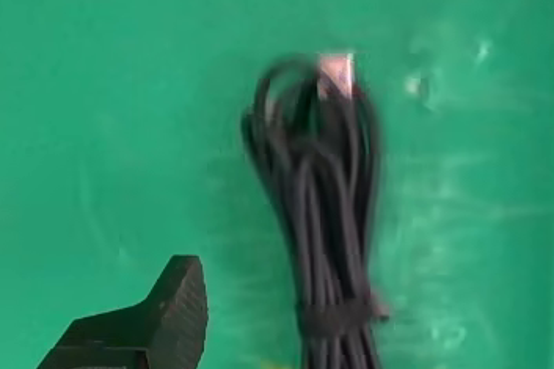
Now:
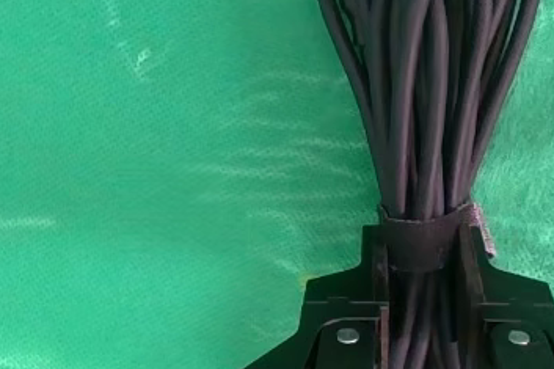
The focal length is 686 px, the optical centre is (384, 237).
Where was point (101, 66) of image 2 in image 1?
[103, 268]
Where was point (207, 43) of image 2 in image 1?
[159, 238]
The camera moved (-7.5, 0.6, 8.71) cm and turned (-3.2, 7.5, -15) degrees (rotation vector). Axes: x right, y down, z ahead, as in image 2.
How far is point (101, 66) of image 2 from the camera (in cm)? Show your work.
Same point in image 1: (103, 268)
Lens distortion: small
Without the rotation = (103, 268) rotated by (3.2, -7.5, 15) degrees = (-1, 140)
Disparity in x = -1 − 101 = -102 px
Pixels from centre = -1 − 384 = -385 px
Depth = (focal length × move right − pixels from centre × move ahead) / disparity = (686 × (-7.5) − (-385) × 8.71) / (-102) = (-5145 − (-3353.35)) / (-102) = -1791.65 / (-102) = 17.6 cm
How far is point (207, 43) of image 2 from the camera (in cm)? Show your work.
Same point in image 1: (159, 238)
Lens distortion: small
Without the rotation = (159, 238) rotated by (3.2, -7.5, 15) degrees = (68, 125)
Disparity in x = 68 − 207 = -139 px
Pixels from centre = 68 − 384 = -316 px
Depth = (focal length × move right − pixels from centre × move ahead) / disparity = (686 × (-7.5) − (-316) × 8.71) / (-139) = (-5145 − (-2752.36)) / (-139) = -2392.64 / (-139) = 17.2 cm
